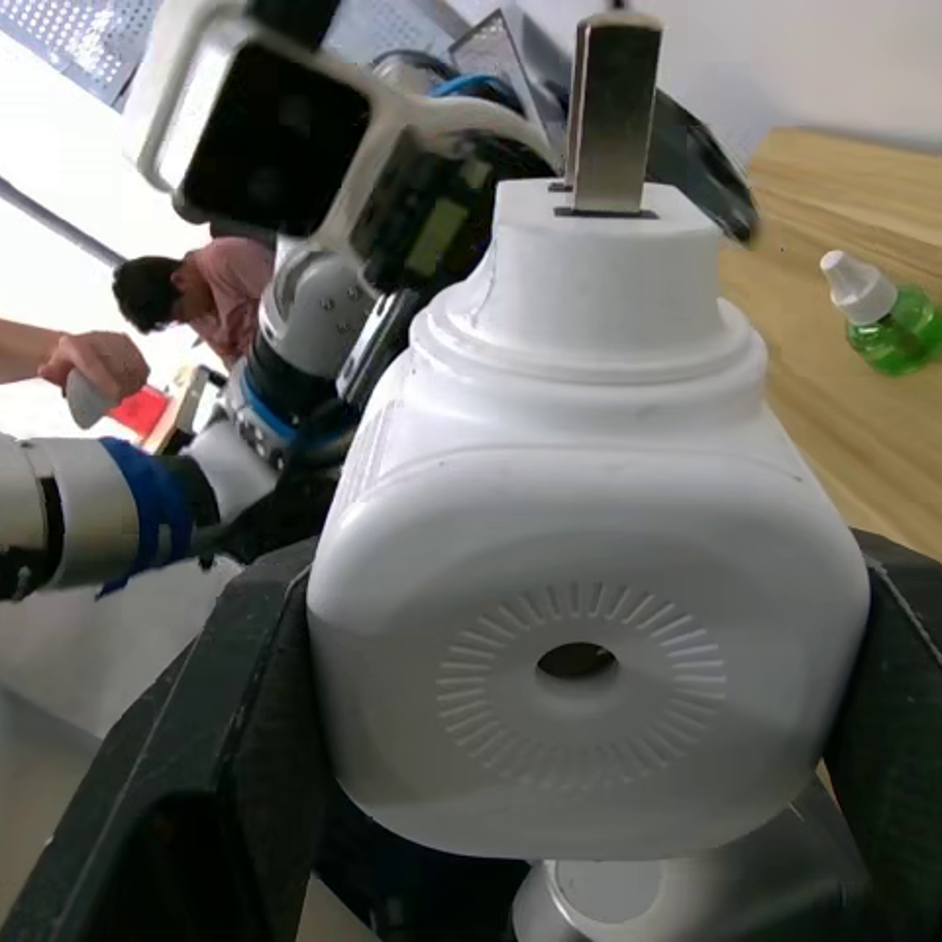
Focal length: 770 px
Query: The small green bottle at 897,328 sits toward which compass direction, east or west, if this photo was taken with the camera level and looking south? Format: JSON
Result: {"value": "west"}
Query: For a grab at the centre of this view, which way should the robot correct to get the white cap at 862,293, left or right? Format: JSON
Result: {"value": "right"}
